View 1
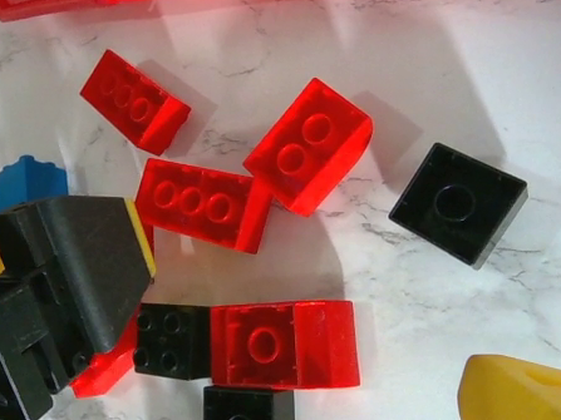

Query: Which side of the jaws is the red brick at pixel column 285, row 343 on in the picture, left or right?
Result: Right.
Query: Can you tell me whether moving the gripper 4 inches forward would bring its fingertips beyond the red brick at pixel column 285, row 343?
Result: Yes.
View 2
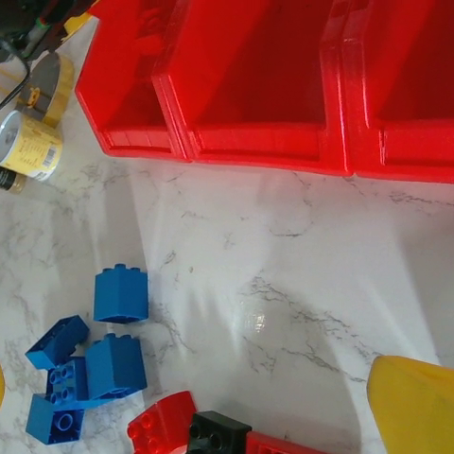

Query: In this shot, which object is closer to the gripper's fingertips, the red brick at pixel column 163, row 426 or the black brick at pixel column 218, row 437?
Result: The black brick.
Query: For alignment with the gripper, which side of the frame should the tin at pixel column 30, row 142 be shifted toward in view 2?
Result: Right.
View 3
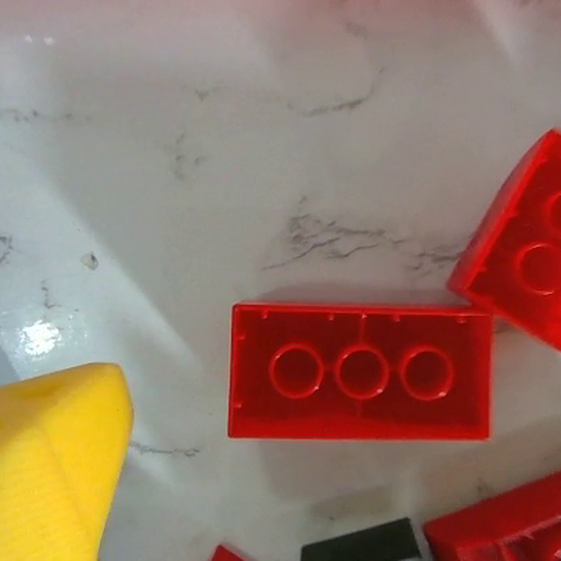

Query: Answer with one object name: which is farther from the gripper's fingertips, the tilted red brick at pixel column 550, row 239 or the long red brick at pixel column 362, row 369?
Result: The tilted red brick.
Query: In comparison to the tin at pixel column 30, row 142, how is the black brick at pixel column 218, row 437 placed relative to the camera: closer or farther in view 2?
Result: Closer.
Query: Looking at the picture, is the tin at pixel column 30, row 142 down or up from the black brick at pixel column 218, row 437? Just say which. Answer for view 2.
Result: Up.
